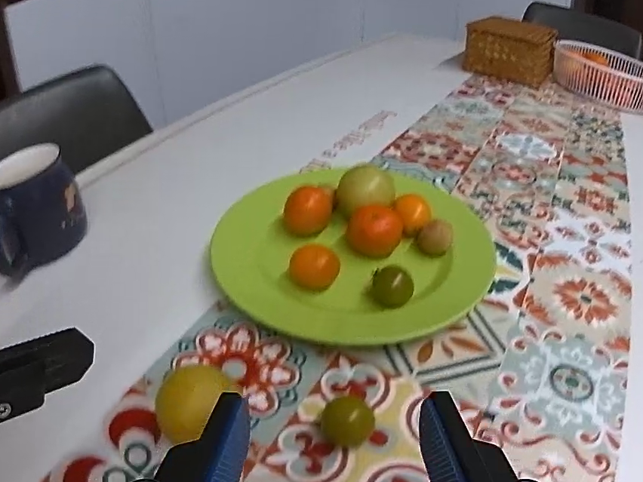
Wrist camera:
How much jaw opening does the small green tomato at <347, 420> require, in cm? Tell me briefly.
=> To grasp the small green tomato at <347, 420>, the gripper must open about 3.0 cm.
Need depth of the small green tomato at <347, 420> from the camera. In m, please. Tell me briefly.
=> The z-distance from the camera to the small green tomato at <347, 420> is 0.237 m.
